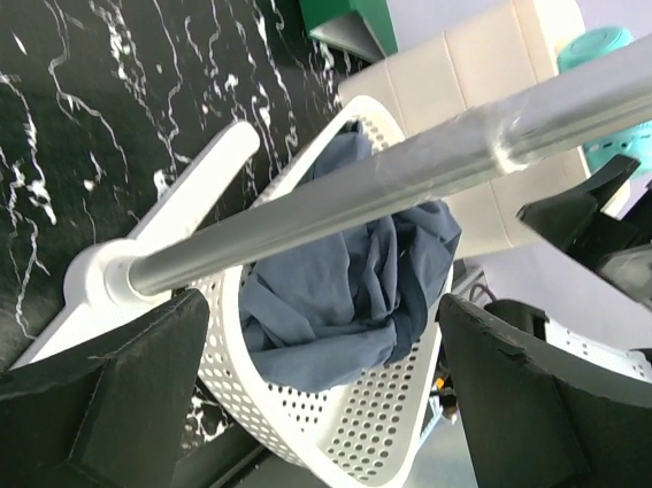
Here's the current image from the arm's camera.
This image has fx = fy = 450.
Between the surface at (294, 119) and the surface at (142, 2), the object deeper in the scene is the surface at (294, 119).
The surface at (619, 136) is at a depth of 444 millimetres.
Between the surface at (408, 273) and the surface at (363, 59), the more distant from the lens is the surface at (363, 59).
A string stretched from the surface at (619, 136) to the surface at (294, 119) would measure 337 millimetres.
